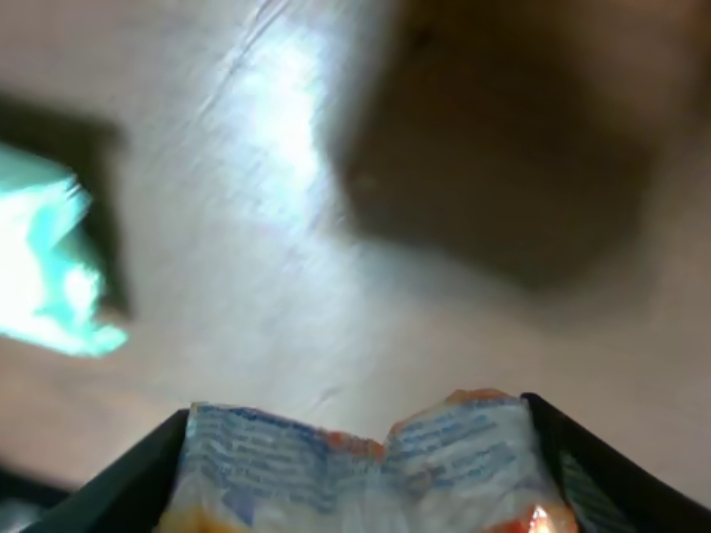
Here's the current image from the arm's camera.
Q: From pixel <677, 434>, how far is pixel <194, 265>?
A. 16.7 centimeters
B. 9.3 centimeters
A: A.
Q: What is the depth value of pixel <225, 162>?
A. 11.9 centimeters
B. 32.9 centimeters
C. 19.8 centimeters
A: A.
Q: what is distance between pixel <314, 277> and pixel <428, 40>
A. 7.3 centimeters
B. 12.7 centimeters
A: A.
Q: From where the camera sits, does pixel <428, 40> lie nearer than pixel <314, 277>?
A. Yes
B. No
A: A.
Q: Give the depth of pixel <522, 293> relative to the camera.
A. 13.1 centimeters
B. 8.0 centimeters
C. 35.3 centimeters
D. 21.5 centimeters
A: A.
